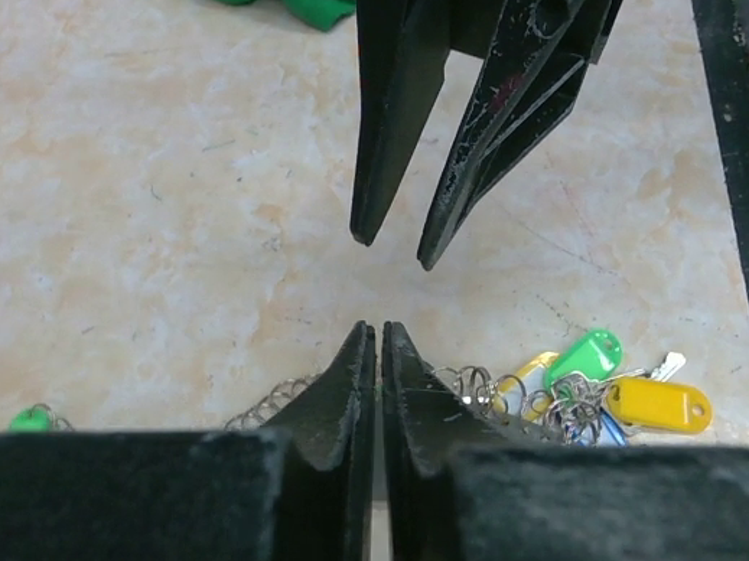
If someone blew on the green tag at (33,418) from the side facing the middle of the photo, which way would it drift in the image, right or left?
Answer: left
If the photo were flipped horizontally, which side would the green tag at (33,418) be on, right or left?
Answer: right
